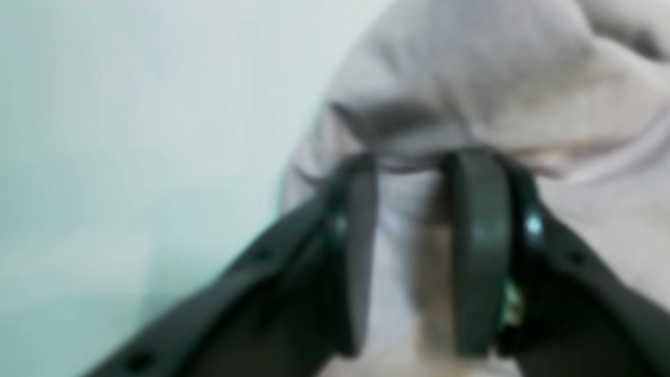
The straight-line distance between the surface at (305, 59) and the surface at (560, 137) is seven centimetres.
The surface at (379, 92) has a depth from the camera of eleven centimetres.
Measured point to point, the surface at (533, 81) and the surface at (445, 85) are two centimetres apart.
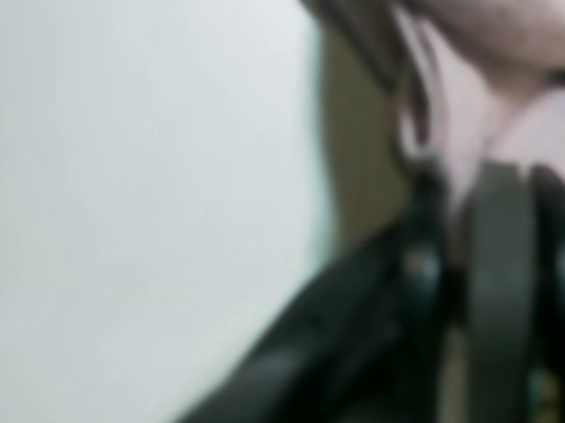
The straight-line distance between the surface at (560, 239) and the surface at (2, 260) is nine centimetres.
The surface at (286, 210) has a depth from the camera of thirteen centimetres.
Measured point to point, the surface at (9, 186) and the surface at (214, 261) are three centimetres apart.
